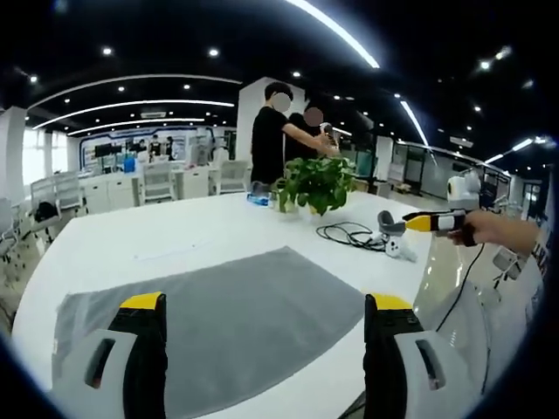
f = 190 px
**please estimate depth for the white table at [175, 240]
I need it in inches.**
Around 22.8 in.

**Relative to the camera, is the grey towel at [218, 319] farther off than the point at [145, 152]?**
No.

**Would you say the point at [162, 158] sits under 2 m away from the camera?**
No.

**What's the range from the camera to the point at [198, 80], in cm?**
Around 326.3 cm.

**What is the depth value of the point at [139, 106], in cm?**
Around 391.8 cm.

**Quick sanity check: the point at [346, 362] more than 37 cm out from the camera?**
No.

